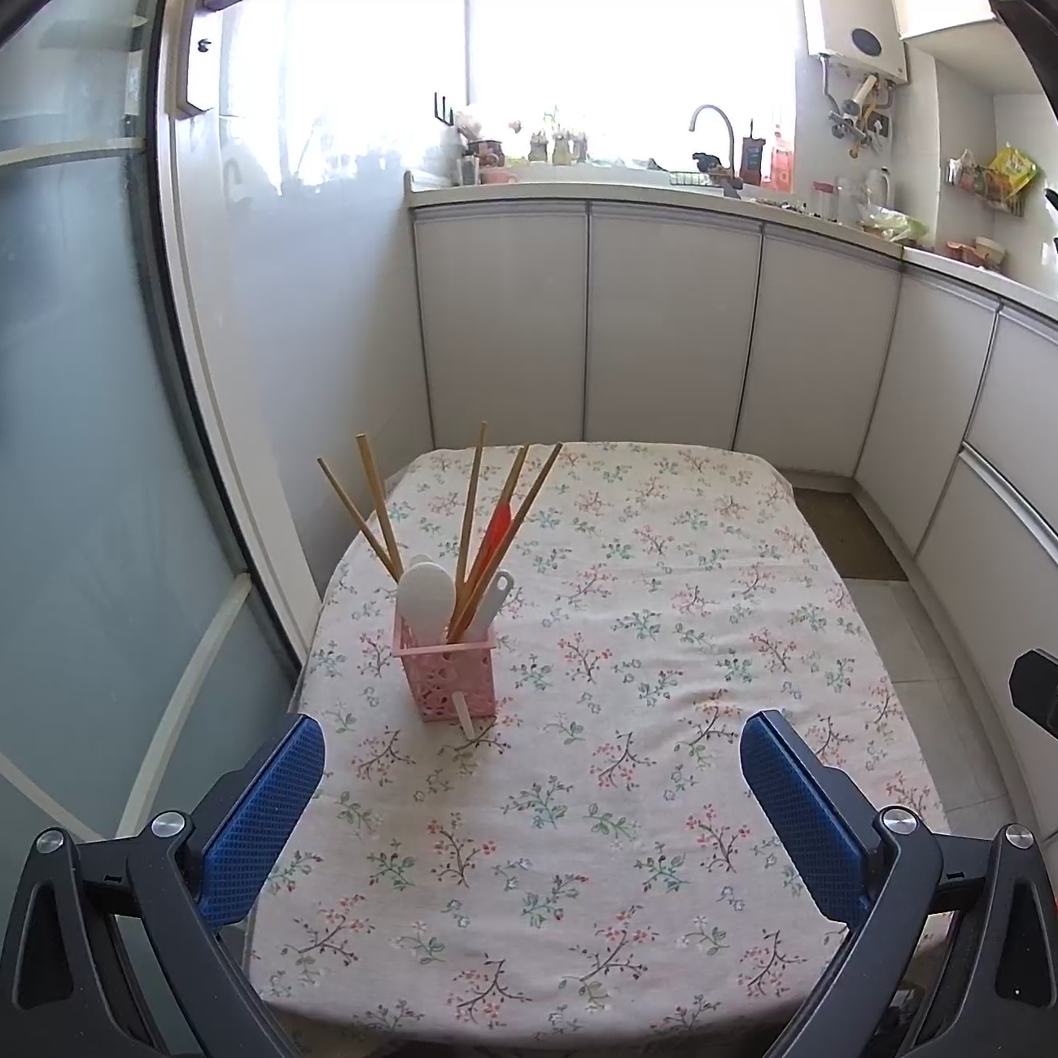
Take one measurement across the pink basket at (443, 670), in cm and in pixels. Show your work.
Physical size: about 6.8 cm
Opposite edges: (404, 669), (491, 667)
Size in pixels = sqrt((491 - 404)^2 + (669 - 667)^2) = 87 px
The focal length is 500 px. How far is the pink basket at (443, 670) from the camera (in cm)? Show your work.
Distance = focal length * physical size / size in pixels = 500 * 6.8 / 87 = 39.1 cm
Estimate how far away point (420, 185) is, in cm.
90.5
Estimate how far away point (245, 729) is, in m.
0.378
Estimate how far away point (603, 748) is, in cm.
40.8
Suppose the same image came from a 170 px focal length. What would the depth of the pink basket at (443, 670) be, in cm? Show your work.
Distance = focal length * physical size / size in pixels = 170 * 6.8 / 87 = 13.3 cm
